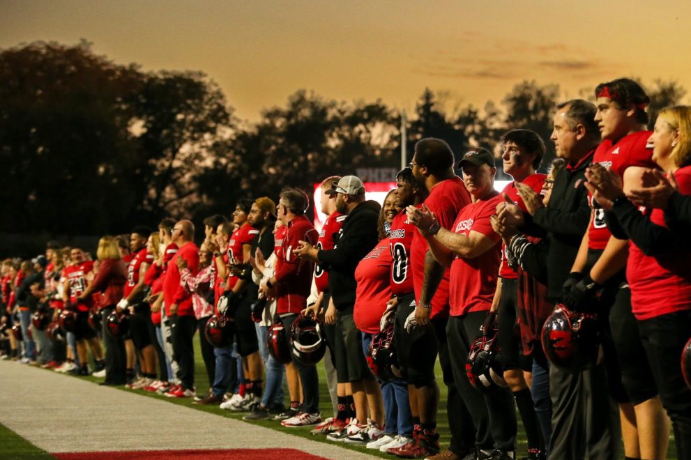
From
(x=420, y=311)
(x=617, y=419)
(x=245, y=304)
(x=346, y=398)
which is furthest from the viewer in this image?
(x=245, y=304)

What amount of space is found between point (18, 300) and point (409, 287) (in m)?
16.2

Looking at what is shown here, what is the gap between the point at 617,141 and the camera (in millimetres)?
6862

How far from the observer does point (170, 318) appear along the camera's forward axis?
15212mm

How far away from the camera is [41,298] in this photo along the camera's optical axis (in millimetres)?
23374

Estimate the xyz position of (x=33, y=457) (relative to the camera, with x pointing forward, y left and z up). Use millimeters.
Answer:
(9304, 2246, -1641)

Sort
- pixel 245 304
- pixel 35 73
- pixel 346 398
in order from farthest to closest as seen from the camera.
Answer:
pixel 35 73, pixel 245 304, pixel 346 398

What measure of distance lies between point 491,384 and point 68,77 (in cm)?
6045

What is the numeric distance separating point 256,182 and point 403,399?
224ft

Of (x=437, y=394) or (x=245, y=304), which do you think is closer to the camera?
(x=437, y=394)

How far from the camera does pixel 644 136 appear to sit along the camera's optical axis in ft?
21.6

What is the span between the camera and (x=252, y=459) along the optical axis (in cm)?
894

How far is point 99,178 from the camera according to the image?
66.8 metres

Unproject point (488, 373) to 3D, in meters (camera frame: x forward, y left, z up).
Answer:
(7.89, -0.88, -0.89)

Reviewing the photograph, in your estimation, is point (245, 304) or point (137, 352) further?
point (137, 352)

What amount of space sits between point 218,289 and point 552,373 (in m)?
7.03

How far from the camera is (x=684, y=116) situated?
6288mm

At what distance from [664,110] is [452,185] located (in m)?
2.74

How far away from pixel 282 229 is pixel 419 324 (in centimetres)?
341

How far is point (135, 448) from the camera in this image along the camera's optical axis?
9.71 meters

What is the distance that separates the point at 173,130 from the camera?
72907mm

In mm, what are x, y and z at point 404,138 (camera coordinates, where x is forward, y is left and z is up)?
(41650, -1896, 2968)

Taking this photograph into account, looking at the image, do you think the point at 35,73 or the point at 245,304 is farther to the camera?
the point at 35,73
